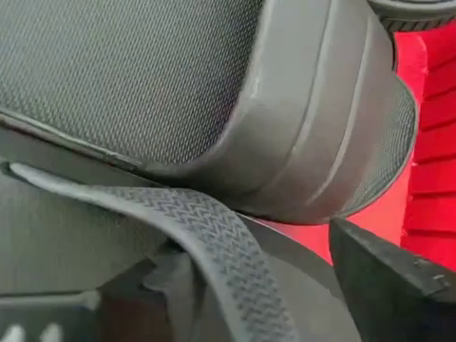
end effector tip to the thong strap at (211, 237) distance:
1.2 inches
the textured slide at (125, 85) offset left or right:
2.0 inches left
fingertip plane to the textured slide at (125, 85):
0.7 inches
